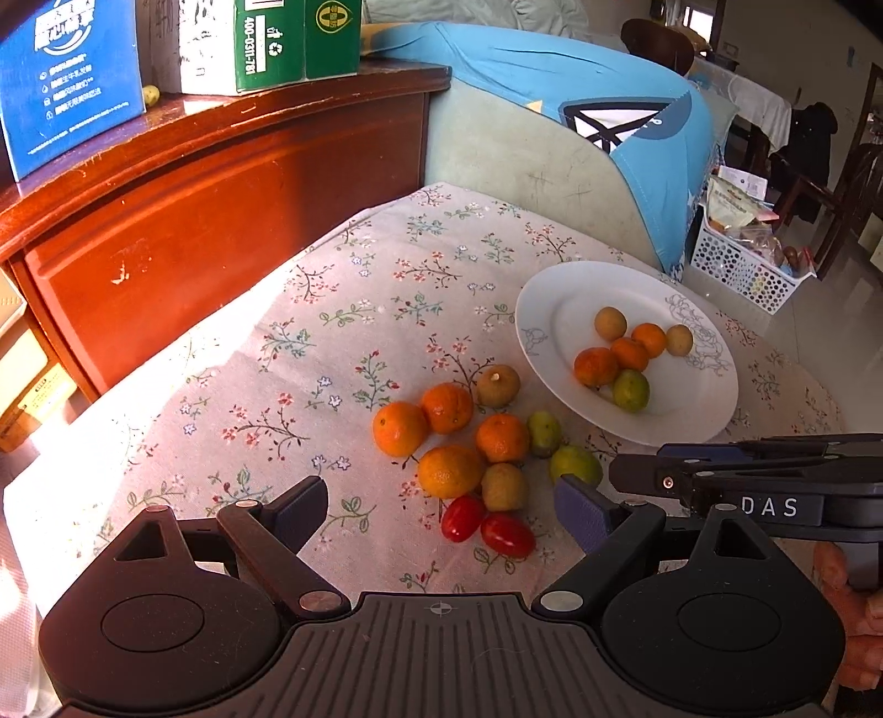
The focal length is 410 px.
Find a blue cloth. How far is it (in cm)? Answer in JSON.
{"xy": [663, 160], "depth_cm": 32.1}
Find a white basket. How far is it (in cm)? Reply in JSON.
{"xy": [734, 265], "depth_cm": 100.2}
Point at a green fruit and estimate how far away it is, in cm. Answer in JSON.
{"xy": [544, 427], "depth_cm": 24.2}
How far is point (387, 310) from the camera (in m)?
0.333
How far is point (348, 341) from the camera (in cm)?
30.7
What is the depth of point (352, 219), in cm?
41.4
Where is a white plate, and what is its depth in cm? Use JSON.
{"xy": [694, 392], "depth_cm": 28.9}
